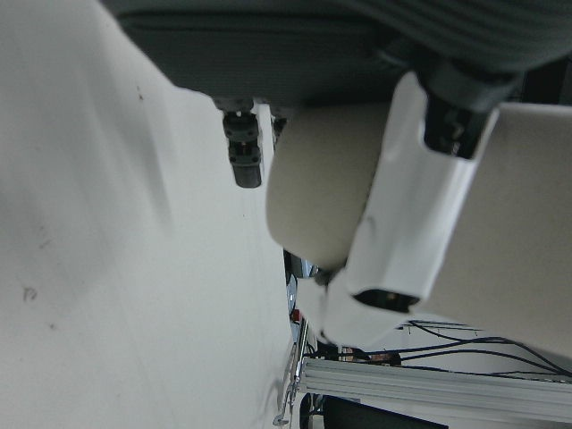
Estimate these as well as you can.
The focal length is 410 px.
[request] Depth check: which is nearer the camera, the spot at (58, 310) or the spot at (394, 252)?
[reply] spot at (394, 252)
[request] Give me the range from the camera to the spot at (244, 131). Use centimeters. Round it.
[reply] 17
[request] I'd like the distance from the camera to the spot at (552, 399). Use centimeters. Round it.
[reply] 68
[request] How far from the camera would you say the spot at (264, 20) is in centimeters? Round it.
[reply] 7
